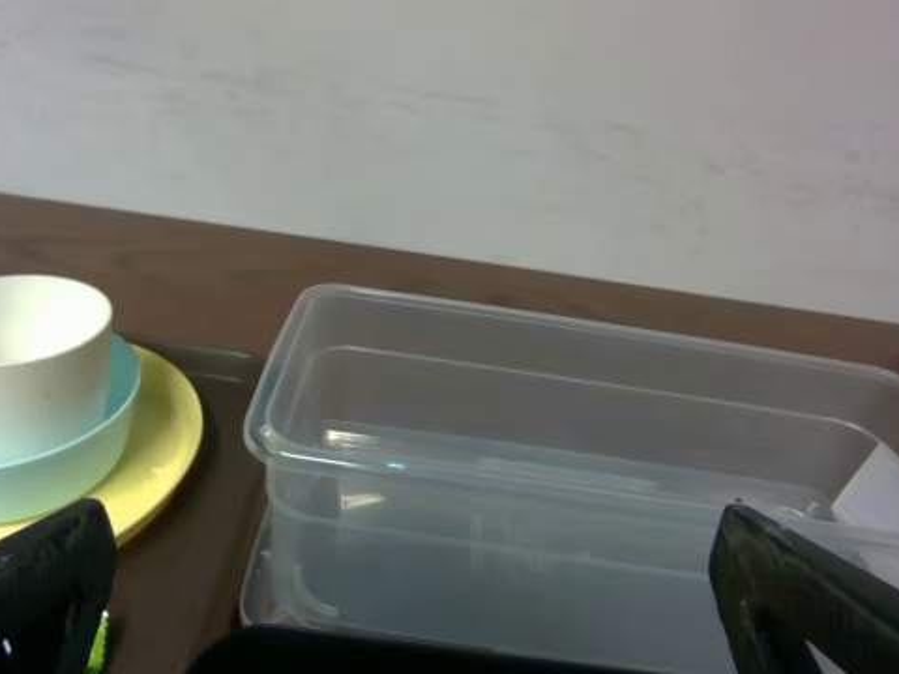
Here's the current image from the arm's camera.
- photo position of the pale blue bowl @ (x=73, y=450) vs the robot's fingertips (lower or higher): higher
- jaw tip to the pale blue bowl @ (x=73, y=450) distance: 9 in
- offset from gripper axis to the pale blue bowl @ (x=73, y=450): left by 6 in, down by 3 in
